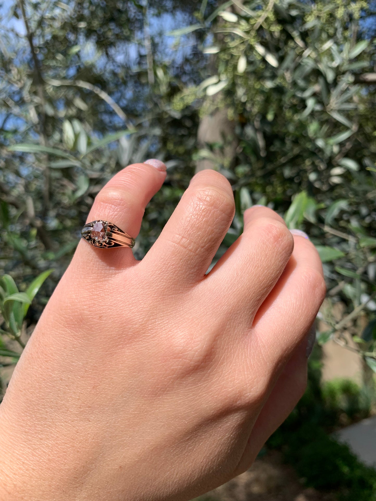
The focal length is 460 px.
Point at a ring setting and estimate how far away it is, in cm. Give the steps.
Location: (106, 235)
Endpoints: (82, 229), (134, 242)
Apparent size = √((134 − 82)² + (242 − 229)²) = 54 px
Physical size ≈ 2.0 cm
Depth = focal length × physical size ÷ apparent size = 460 × 2.0 ÷ 54 = 17.0 cm
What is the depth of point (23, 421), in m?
0.171
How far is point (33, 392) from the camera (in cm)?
17.2
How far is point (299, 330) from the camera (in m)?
0.183
